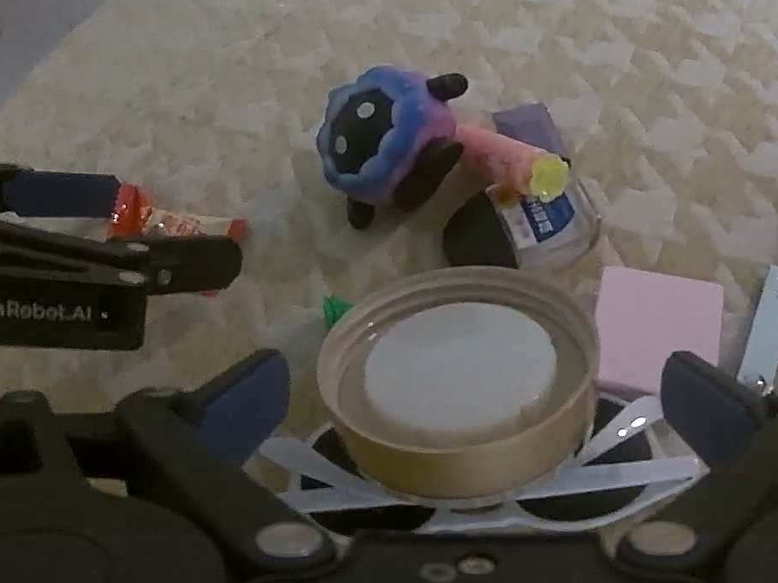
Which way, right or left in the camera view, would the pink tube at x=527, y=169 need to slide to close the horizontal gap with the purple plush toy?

Left

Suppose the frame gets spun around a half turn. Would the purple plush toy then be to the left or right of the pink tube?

Right

